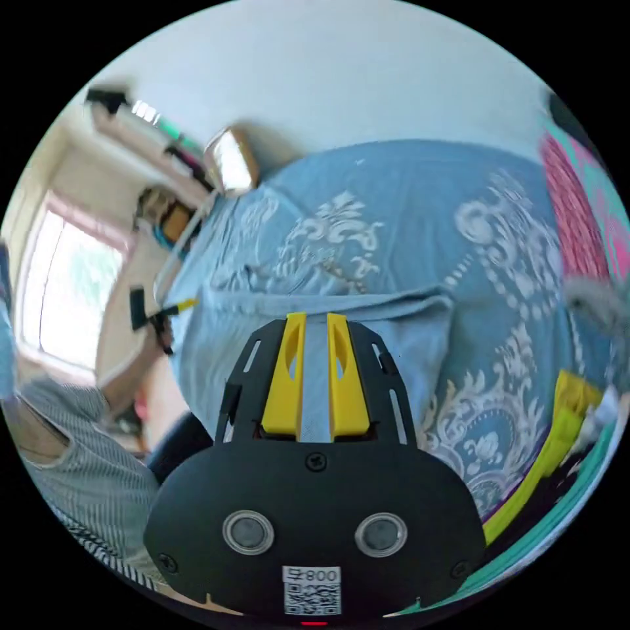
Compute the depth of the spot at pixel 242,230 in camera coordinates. 74.6 cm
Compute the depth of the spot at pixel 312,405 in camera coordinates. 32.7 cm
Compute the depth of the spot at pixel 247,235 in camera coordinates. 69.6 cm
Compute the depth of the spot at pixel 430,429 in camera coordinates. 22.2 cm
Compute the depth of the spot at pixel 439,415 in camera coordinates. 22.2 cm
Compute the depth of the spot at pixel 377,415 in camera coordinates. 6.2 cm
